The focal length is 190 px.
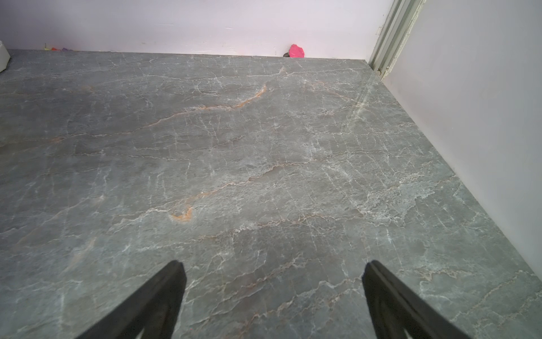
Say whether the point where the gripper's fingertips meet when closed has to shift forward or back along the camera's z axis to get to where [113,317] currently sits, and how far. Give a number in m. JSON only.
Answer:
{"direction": "back", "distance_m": 0.035}

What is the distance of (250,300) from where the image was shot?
0.455ft

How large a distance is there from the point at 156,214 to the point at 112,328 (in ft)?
0.42

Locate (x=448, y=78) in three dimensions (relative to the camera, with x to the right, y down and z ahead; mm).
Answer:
(277, -125, 297)

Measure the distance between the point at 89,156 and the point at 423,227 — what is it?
0.35 m

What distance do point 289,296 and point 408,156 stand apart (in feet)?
0.69

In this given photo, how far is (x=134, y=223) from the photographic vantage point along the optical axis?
0.541 feet

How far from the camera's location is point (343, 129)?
260 millimetres

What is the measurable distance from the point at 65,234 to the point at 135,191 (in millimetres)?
55

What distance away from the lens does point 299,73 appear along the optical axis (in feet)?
1.12

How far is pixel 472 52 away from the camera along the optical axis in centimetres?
26.5

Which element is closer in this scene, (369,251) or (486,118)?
(369,251)

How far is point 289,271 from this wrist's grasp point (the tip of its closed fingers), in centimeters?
6.5

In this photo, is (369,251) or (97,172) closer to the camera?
(369,251)

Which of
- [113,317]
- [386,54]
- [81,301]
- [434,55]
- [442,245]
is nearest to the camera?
[113,317]

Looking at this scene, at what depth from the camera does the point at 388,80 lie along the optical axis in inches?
16.58

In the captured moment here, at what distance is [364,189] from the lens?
0.669ft

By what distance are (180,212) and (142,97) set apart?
0.19 metres

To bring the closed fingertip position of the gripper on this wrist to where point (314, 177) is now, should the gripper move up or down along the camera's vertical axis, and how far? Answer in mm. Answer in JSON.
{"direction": "up", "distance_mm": 37}

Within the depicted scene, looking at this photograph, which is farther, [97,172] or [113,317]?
[97,172]

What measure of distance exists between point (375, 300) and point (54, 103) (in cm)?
39.5

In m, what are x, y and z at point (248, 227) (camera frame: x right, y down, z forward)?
(-0.021, 0.053, 0.170)

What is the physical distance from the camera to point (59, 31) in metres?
0.34

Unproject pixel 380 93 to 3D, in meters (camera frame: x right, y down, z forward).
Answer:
(0.184, -0.113, 0.323)

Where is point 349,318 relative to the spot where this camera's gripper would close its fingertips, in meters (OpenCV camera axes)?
(0.055, 0.053, 0.041)

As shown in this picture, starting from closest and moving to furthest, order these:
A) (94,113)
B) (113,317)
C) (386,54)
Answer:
(113,317)
(94,113)
(386,54)

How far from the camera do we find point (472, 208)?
0.649ft
